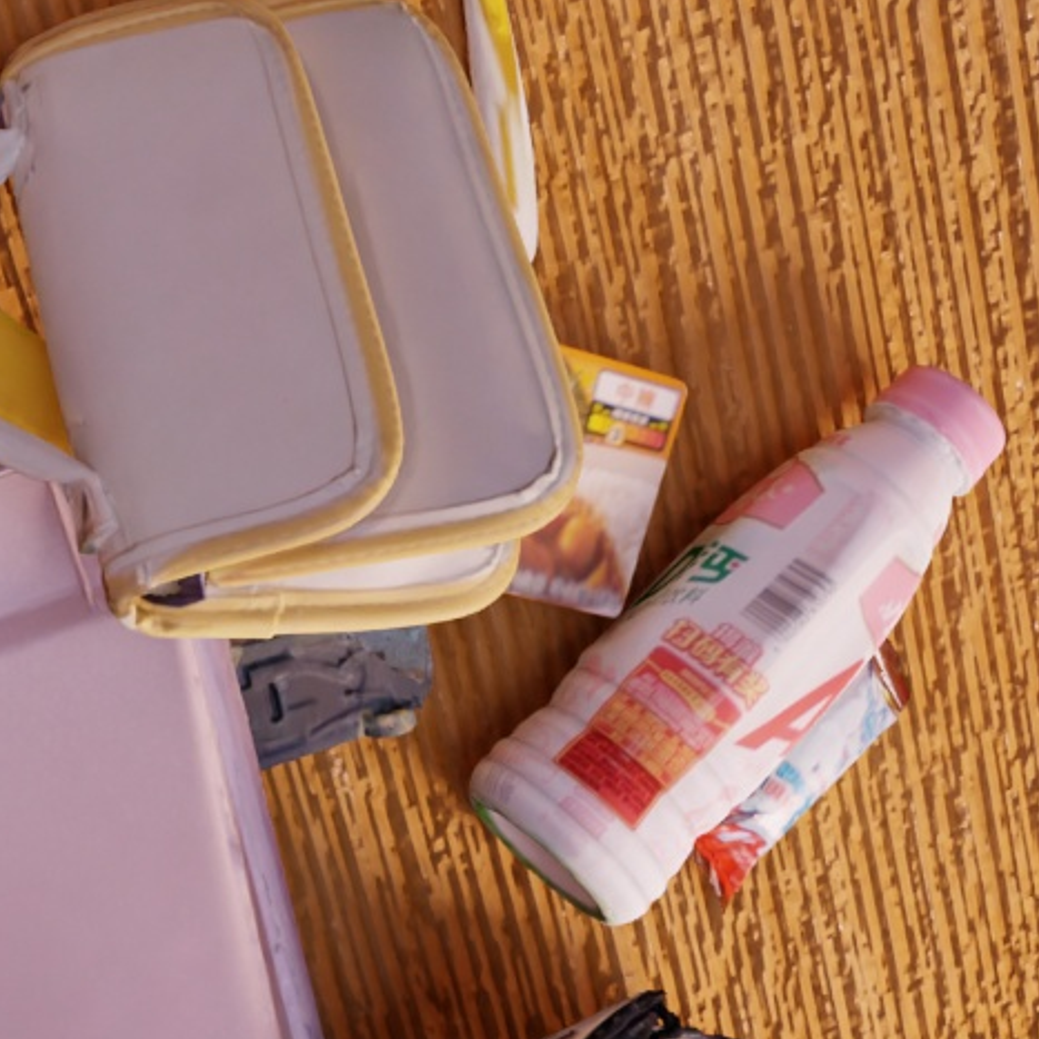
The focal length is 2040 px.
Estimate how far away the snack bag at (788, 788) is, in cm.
67.3
